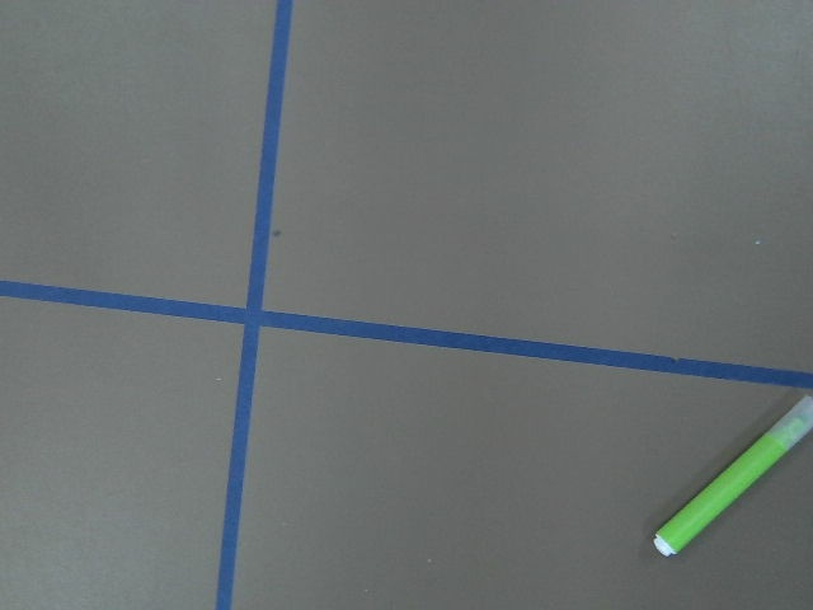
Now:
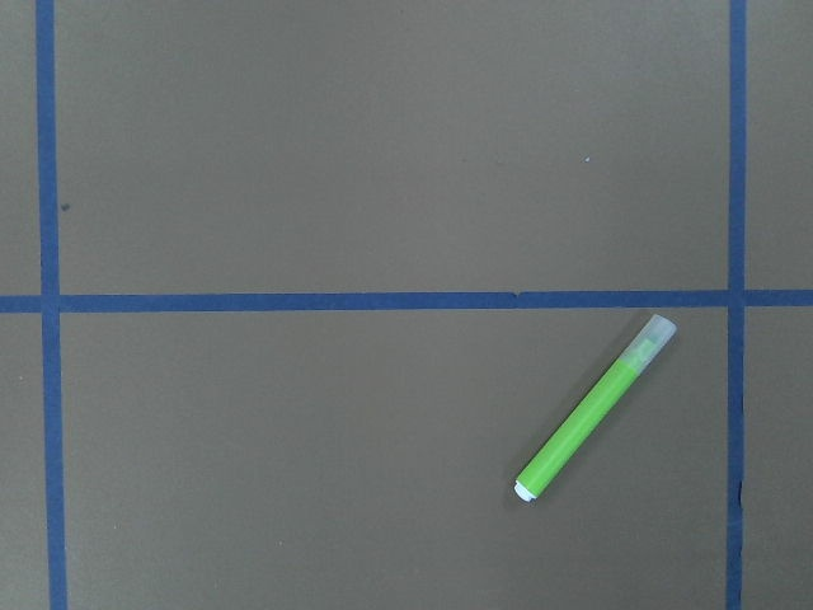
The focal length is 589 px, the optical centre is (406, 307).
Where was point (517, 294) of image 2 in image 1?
[677, 359]
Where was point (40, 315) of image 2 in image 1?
[242, 326]
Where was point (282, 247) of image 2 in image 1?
[464, 291]
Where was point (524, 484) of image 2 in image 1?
[665, 539]
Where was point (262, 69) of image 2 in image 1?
[466, 128]
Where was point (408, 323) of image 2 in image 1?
[570, 374]
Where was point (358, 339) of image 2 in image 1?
[522, 383]
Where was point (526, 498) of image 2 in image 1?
[665, 553]
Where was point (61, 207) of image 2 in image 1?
[273, 233]
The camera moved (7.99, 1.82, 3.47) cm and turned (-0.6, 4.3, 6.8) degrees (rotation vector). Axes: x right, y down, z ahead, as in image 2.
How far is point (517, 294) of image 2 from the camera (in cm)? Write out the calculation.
In image 1: (677, 359)
Lens distortion: small
Corrected for the turn = (677, 359) rotated by (0.6, -4.3, -6.8) degrees = (629, 322)
Shift in x = 629 - 517 = 112 px
Pixels from centre = 629 - 406 = 223 px
Depth = (focal length · move right - pixels from centre · move ahead) / shift = (589 · 7.99 - 223 · 3.47) / 112 = (4706.11 - 773.81) / 112 = 3932.3 / 112 = 35.1 cm
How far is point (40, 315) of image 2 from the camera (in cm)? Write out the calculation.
In image 1: (242, 326)
Lens distortion: small
Corrected for the turn = (242, 326) rotated by (0.6, -4.3, -6.8) degrees = (197, 343)
Shift in x = 197 - 40 = 157 px
Pixels from centre = 197 - 406 = -209 px
Depth = (focal length · move right - pixels from centre · move ahead) / shift = (589 · 7.99 - (-209) · 3.47) / 157 = (4706.11 - (-725.23)) / 157 = 5431.34 / 157 = 34.6 cm
